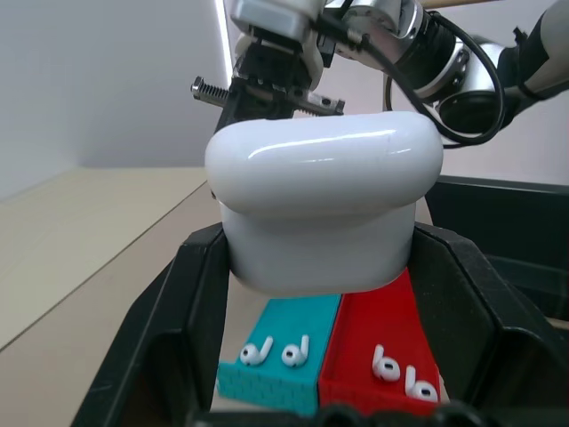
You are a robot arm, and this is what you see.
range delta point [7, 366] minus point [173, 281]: 212 millimeters
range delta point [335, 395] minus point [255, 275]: 115 millimeters
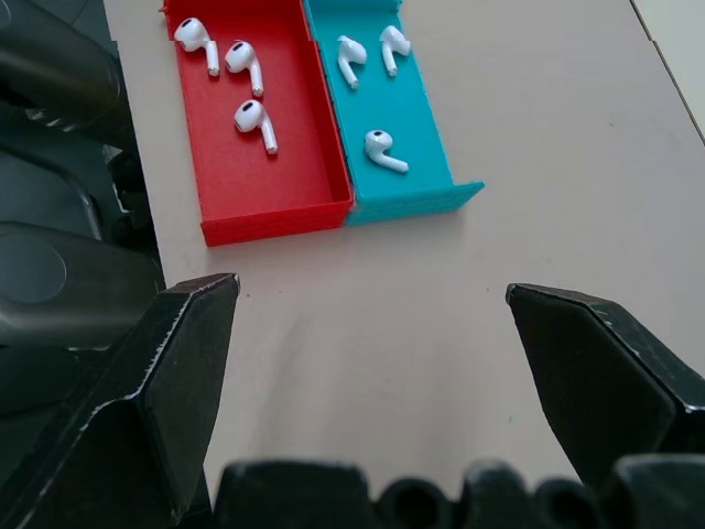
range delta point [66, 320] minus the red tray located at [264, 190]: 96 millimeters
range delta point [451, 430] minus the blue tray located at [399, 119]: -51 millimeters
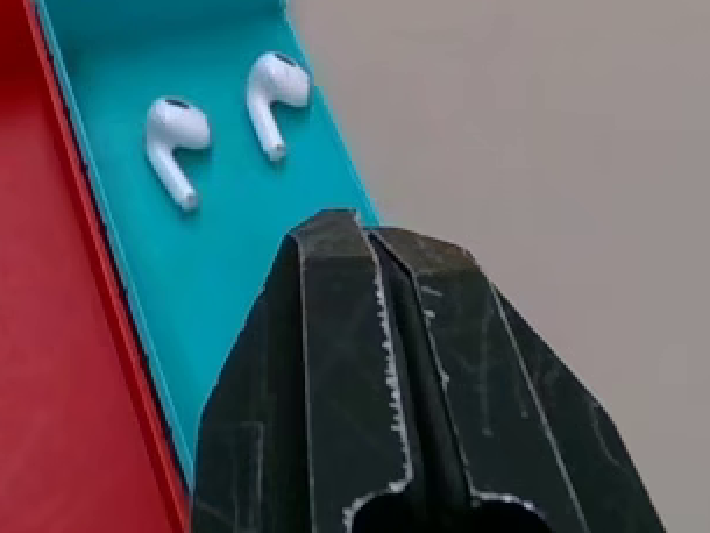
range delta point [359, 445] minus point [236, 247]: -180 millimeters
